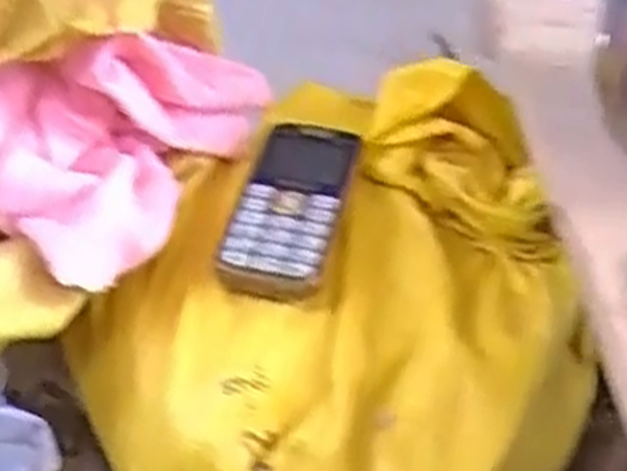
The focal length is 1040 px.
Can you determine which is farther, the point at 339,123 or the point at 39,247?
the point at 339,123

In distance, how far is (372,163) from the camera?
0.60 metres

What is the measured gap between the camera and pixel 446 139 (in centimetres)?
61.0

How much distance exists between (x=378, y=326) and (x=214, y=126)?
0.15 metres

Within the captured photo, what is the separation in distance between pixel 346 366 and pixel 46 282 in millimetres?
154

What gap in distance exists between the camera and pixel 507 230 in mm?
596

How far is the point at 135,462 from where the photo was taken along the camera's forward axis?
0.52 metres

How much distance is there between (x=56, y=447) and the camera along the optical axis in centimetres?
56.4

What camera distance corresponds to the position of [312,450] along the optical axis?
48.3 centimetres

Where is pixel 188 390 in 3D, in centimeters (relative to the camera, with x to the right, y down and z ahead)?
(-6.2, 7.7, 51.3)

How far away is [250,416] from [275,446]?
0.02 m

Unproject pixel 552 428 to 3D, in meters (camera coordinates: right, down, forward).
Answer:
(0.117, 0.095, 0.520)

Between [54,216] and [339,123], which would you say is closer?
[54,216]

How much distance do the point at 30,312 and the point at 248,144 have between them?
0.17m

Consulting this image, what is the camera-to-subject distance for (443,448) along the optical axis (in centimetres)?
48.5

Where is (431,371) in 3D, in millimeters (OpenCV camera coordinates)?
(57, 66, 510)

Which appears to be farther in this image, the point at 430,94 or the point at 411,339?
the point at 430,94

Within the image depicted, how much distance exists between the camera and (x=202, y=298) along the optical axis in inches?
20.91

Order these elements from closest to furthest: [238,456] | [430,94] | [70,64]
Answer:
[238,456]
[70,64]
[430,94]

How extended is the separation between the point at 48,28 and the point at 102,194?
0.09 m

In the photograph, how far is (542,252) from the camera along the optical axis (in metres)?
0.61

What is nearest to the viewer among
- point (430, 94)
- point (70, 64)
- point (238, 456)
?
point (238, 456)

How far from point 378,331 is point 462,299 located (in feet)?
0.40
